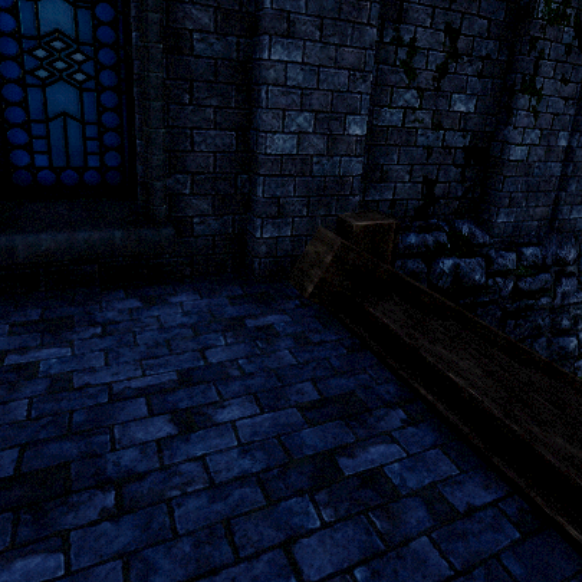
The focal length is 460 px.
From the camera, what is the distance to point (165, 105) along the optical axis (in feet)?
11.8

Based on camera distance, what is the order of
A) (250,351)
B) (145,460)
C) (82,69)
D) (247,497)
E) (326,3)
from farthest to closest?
1. (82,69)
2. (326,3)
3. (250,351)
4. (145,460)
5. (247,497)

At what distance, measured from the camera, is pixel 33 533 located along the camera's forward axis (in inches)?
77.7

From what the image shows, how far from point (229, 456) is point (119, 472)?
0.48m

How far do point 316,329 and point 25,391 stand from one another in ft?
6.04

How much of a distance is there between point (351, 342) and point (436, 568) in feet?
5.42

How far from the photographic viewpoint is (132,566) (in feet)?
6.11

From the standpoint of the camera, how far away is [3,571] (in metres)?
1.84

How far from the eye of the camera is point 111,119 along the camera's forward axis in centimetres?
391

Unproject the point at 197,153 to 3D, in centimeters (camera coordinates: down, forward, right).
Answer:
(-118, 386, -78)

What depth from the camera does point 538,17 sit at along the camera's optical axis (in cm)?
427

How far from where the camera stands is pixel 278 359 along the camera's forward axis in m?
3.12

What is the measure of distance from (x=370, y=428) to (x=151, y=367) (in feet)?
4.54

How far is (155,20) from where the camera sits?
3.10 m

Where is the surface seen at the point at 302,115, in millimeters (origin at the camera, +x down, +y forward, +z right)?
(-1502, 3765, 101)

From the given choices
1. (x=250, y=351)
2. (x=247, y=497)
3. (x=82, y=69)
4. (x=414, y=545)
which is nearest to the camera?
(x=414, y=545)

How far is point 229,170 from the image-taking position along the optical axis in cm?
402

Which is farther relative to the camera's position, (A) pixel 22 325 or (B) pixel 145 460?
(A) pixel 22 325

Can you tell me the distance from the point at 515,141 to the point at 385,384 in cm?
348

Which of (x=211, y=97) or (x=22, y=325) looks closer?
(x=22, y=325)

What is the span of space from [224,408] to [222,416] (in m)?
0.06

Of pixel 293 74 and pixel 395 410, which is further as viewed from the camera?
pixel 293 74

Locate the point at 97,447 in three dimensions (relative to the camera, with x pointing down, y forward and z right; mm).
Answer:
(725, 2382, -911)
